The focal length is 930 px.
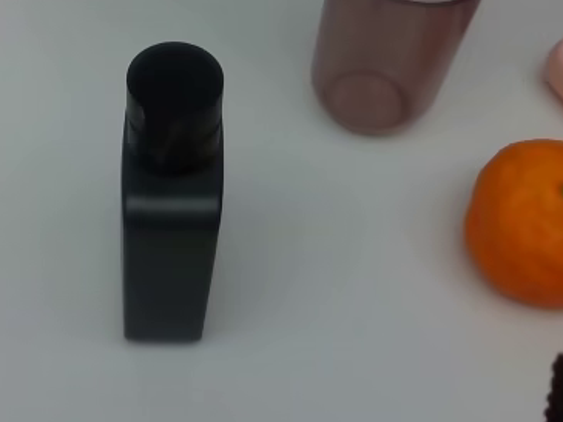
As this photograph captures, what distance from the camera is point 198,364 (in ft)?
1.296

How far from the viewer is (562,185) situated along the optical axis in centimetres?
40.2

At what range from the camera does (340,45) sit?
425 millimetres

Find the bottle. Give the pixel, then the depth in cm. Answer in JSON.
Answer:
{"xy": [170, 193], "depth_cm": 29.5}

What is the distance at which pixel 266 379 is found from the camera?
395 mm

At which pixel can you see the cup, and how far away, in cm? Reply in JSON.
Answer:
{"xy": [397, 17], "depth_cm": 38.9}

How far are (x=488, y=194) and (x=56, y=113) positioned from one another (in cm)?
21.0

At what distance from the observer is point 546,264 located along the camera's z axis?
39.8 centimetres

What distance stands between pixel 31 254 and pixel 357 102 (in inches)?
6.65

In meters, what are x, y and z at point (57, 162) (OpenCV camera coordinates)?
(-0.107, -0.023, 0.442)

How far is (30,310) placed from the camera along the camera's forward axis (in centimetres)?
39.7

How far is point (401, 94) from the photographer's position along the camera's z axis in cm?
44.2

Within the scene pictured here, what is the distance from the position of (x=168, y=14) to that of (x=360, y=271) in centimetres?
18.2

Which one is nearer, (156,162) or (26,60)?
(156,162)

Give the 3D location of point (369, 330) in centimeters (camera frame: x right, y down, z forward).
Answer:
(3.8, 5.2, 41.5)

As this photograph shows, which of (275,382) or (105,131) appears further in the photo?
(105,131)

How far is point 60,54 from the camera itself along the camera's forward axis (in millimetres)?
479

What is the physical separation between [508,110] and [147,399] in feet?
0.803
